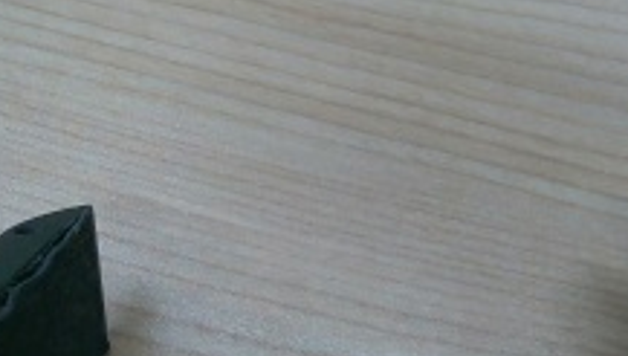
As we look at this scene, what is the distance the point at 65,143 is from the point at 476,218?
76mm

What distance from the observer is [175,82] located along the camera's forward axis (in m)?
0.123

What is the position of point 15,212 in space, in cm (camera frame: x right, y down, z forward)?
(-5.2, 0.6, 10.9)

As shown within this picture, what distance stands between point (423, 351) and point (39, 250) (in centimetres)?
5.8

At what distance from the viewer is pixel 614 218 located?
0.353ft

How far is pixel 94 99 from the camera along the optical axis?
12.1 cm

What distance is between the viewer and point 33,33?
130mm

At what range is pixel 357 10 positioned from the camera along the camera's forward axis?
0.433 feet

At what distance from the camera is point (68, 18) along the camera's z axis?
13.2 cm

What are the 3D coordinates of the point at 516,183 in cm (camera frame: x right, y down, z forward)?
(3.6, 0.1, 11.1)

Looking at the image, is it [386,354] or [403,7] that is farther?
[403,7]

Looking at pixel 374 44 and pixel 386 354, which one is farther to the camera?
pixel 374 44

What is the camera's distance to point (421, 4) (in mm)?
133

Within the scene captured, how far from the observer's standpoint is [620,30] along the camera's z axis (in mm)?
128

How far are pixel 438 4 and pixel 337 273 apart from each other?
64mm

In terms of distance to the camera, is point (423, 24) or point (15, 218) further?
point (423, 24)

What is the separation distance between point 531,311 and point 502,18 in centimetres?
6.2

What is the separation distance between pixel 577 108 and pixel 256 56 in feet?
0.205

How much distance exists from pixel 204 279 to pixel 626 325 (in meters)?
0.068

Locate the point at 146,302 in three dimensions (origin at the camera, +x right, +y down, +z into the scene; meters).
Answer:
(-0.027, 0.020, 0.101)

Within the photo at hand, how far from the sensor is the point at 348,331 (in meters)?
0.099
